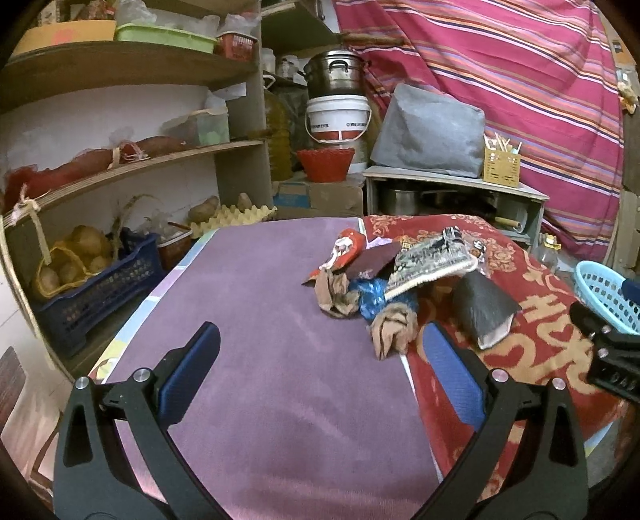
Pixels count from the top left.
Guess how far the point at x=305, y=94 is from the lens.
1.071 metres
Is the separation between the point at x=133, y=194 and the camera under 0.4 metres? (Y/N)
N
Check which of the point at x=402, y=88 and the point at x=436, y=391 is farther from the camera.
the point at x=402, y=88
Is it the point at x=519, y=328 or the point at x=282, y=263 that's closer to the camera?
the point at x=519, y=328
